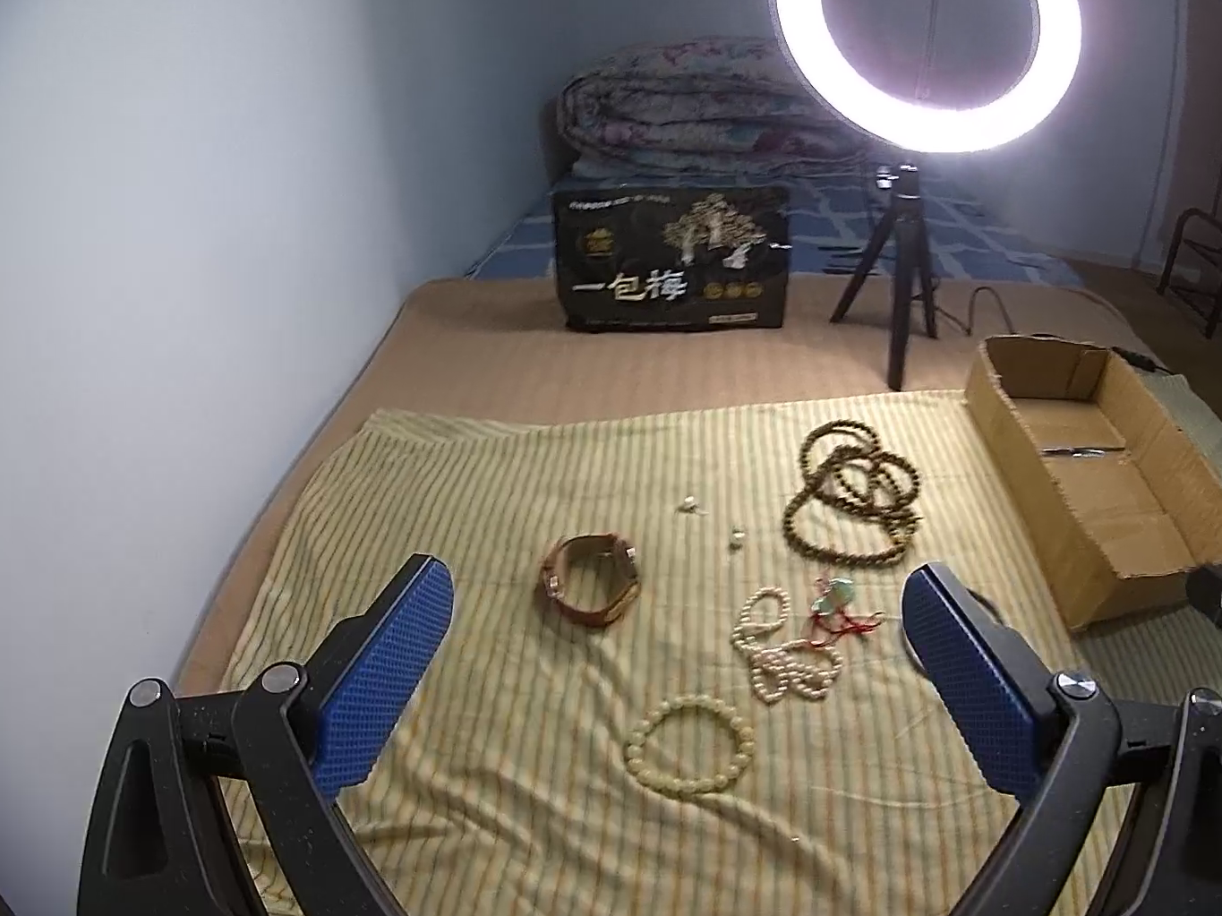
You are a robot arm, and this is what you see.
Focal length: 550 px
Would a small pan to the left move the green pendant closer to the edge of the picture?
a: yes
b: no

a: yes

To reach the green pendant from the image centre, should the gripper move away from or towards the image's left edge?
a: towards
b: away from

b: away from

